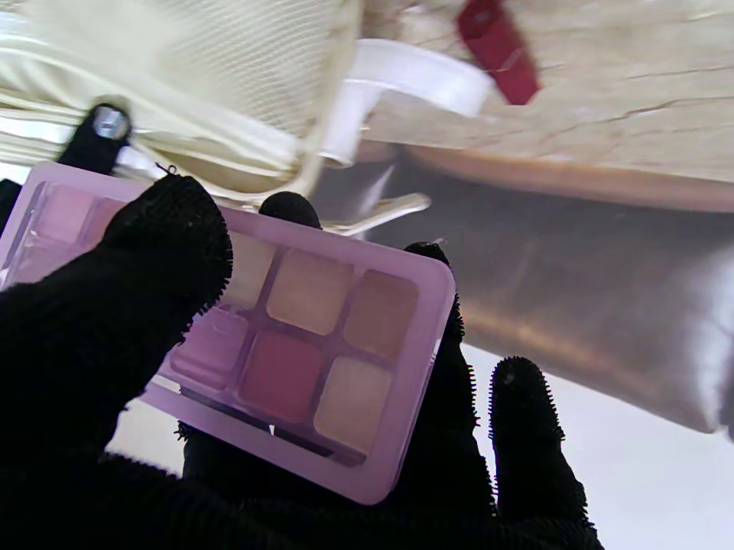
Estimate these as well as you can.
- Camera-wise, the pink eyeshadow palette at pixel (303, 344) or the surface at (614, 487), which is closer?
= pink eyeshadow palette at pixel (303, 344)
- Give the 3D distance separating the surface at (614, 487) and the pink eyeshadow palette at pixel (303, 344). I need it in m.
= 0.419
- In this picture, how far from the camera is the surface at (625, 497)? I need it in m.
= 0.384
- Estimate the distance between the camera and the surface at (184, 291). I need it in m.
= 0.072
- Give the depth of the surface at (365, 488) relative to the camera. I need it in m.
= 0.094
